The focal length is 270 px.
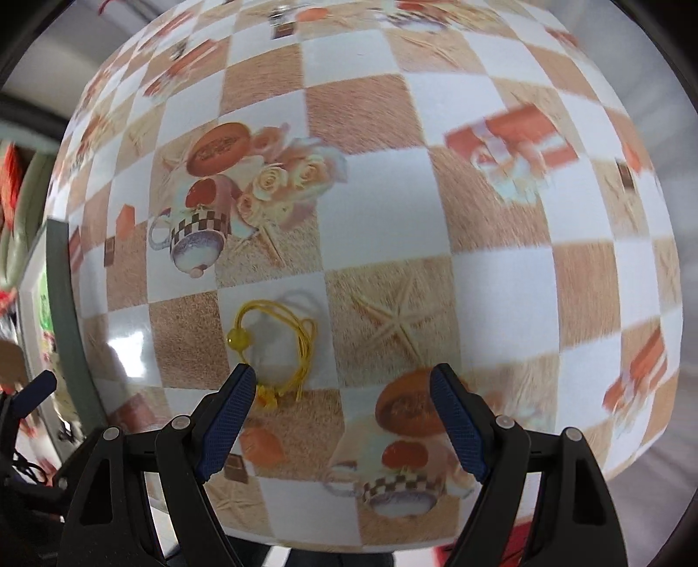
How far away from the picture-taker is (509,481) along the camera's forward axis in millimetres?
44

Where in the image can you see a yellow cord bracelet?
(279, 344)

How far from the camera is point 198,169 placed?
0.15 metres

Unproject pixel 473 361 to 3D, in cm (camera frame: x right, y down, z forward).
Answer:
(7.0, 3.4, 12.9)

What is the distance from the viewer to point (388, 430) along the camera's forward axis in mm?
136

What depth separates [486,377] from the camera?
0.419 ft

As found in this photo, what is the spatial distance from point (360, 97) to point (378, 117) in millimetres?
21

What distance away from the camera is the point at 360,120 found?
13.5cm

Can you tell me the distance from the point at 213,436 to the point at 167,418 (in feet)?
0.46

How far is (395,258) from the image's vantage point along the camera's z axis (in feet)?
0.44

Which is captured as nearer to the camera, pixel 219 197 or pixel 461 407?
pixel 461 407

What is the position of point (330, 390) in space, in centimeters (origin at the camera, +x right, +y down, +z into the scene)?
(-0.7, 5.0, 14.0)

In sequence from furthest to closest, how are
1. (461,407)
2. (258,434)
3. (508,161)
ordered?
(258,434), (508,161), (461,407)

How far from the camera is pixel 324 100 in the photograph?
0.14 m

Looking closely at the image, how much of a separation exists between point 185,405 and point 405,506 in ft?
0.54

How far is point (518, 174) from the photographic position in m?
0.12

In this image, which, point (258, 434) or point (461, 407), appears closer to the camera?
point (461, 407)

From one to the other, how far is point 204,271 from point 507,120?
0.22 meters
